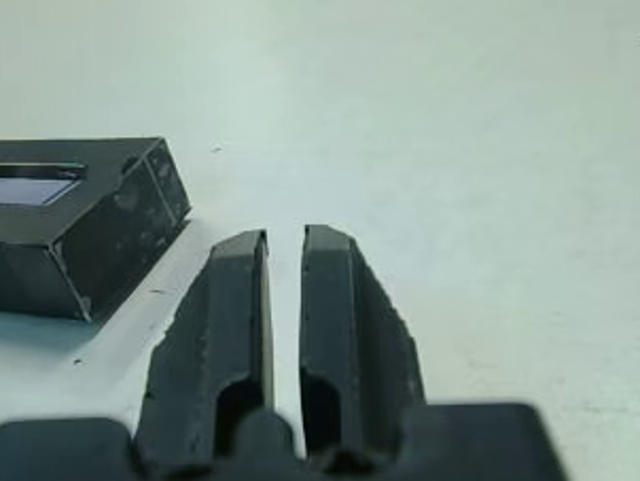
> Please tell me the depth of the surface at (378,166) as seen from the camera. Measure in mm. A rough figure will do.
203 millimetres
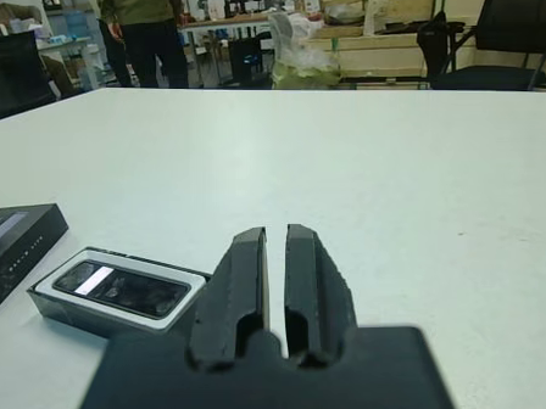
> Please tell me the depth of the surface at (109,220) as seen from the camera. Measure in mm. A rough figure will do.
326 millimetres
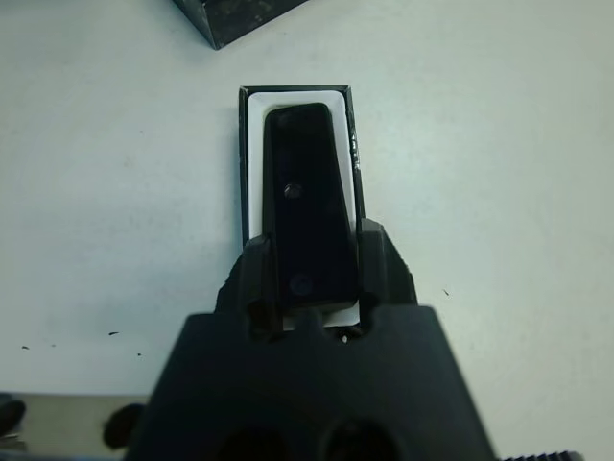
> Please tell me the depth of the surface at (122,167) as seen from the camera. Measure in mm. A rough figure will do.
123 millimetres
